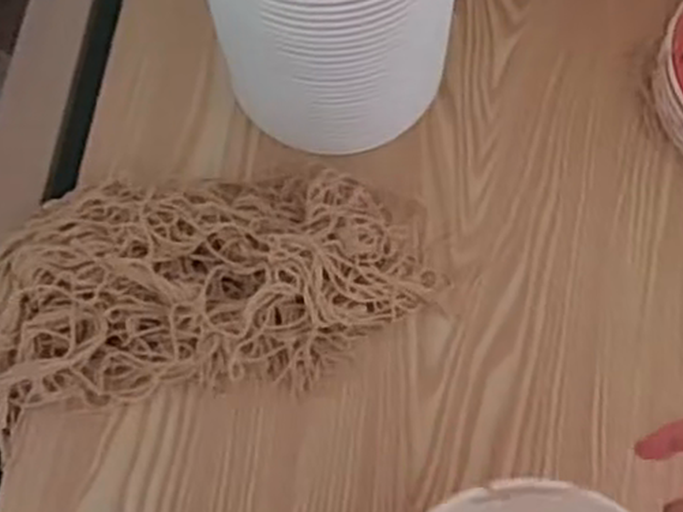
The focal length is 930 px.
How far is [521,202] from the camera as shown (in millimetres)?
683

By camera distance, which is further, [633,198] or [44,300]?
[633,198]

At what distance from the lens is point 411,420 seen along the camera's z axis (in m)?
0.636

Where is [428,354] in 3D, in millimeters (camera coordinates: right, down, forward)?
(61, 69, 646)

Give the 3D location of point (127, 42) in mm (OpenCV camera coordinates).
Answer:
(-167, -167, 732)

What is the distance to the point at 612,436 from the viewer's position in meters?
0.627

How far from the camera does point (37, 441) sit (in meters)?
0.637

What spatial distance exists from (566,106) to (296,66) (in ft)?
0.766

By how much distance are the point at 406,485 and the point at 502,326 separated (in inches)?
5.07

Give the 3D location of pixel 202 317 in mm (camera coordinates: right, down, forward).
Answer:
(-90, 40, 605)

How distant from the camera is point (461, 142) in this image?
699mm

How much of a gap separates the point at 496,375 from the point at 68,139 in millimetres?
366

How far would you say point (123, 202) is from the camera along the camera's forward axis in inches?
25.06

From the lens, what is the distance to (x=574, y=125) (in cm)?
69.7

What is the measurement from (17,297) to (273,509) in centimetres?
22.0

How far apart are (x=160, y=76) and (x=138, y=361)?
0.744ft

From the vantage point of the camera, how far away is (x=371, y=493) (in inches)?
24.51

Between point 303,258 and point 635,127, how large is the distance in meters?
0.280

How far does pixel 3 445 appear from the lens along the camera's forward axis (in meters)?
0.635
